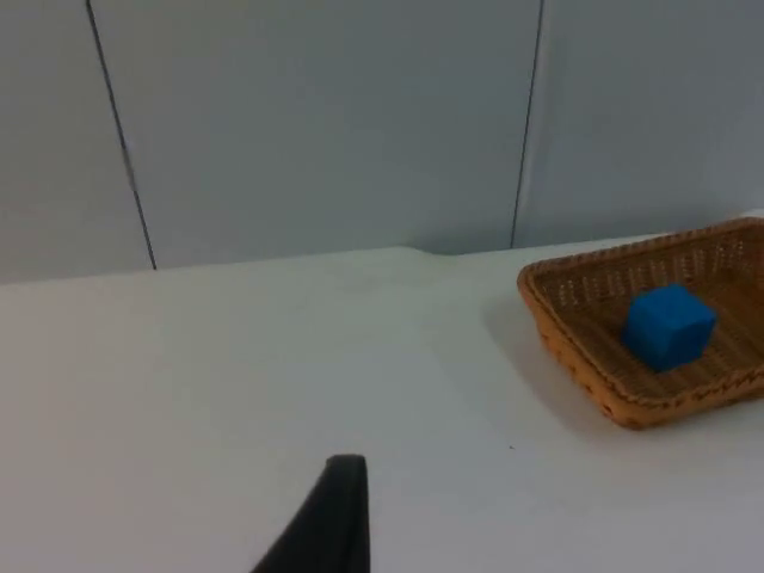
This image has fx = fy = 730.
The basket lies at roughly 0.685 metres from the camera.
Side to side, the width of the blue cube is about 0.075 metres.
The depth of the blue cube is 0.599 metres.
As the crow flies, the blue cube at column 670, row 325 to the basket at column 579, row 295 is 0.103 metres.
